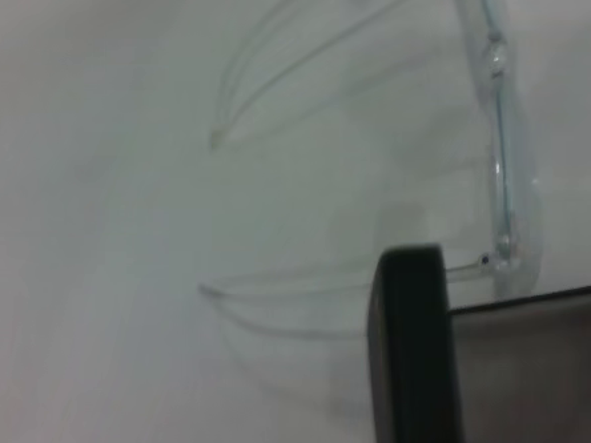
[request] Tell me: the spot at (585,415) or the spot at (277,234), which is nearer the camera?
[reply] The spot at (585,415) is closer.
[request] how far is the spot at (558,190) from the spot at (585,415) in real life
[reply] Looks like 7.5 centimetres.
[request] How far do you reckon the spot at (80,354) is from the spot at (167,350)?
[reply] Looks like 4.9 centimetres.
